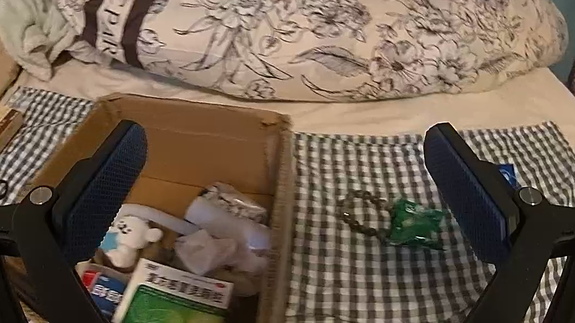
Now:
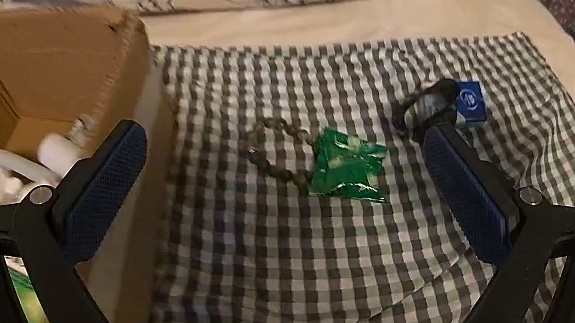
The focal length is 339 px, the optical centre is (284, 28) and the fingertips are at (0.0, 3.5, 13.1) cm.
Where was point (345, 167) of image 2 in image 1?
[414, 226]
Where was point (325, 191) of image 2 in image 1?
[399, 243]
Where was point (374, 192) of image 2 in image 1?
[434, 244]
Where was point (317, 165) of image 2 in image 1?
[394, 224]
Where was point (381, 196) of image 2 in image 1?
[439, 247]
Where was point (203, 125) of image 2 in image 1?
[307, 194]
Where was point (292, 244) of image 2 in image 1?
[375, 280]
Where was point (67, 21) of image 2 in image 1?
[222, 115]
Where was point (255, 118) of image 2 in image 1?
[347, 190]
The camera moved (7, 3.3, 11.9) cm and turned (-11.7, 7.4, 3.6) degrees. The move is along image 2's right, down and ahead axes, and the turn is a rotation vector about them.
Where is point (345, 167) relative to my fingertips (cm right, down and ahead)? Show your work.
Match in image 1: (414, 226)
Lens distortion: too large to triangulate
Depth ≈ 27.4 cm
Right of the camera ≈ 5.4 cm
Down from the camera ≈ 12.0 cm
Offset = (right, down, depth) − fingertips = (5.4, 12.0, 27.4) − (0.0, 3.5, 13.1) = (5.4, 8.5, 14.3) cm
If I closed now, would that point be between the fingertips? no
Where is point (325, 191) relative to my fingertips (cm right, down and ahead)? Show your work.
Match in image 1: (399, 243)
Lens distortion: too large to triangulate
Depth ≈ 26.2 cm
Right of the camera ≈ 3.5 cm
Down from the camera ≈ 13.8 cm
Offset = (right, down, depth) − fingertips = (3.5, 13.8, 26.2) − (0.0, 3.5, 13.1) = (3.5, 10.3, 13.1) cm
If I closed now, would that point be between the fingertips? no
